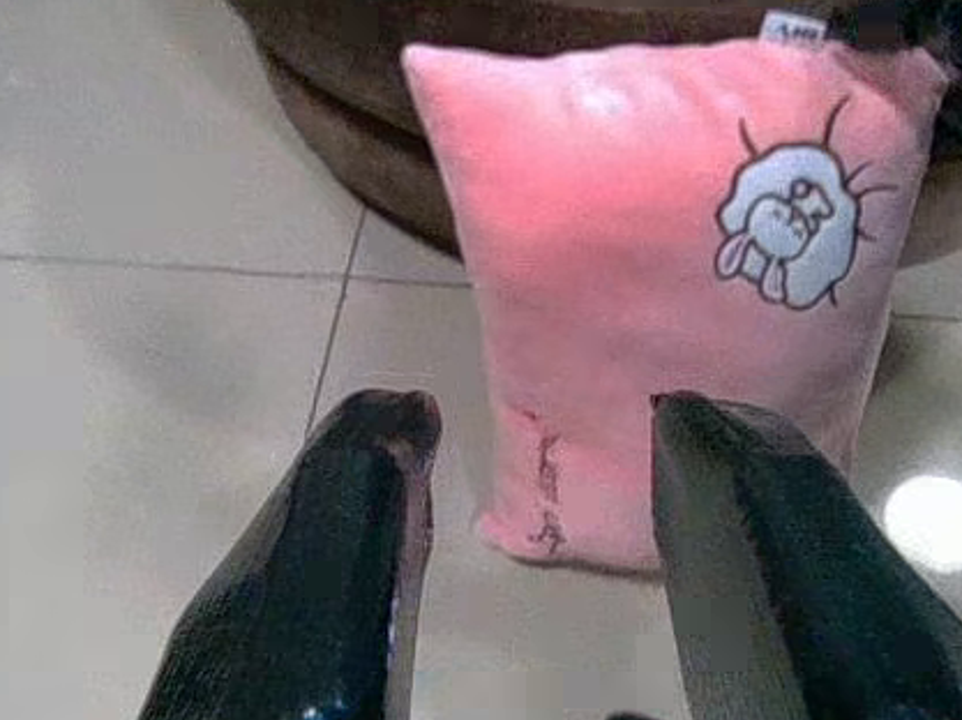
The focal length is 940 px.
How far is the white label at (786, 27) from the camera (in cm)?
44.8
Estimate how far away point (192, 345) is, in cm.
83.0
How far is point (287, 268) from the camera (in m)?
0.855
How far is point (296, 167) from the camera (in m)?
0.906
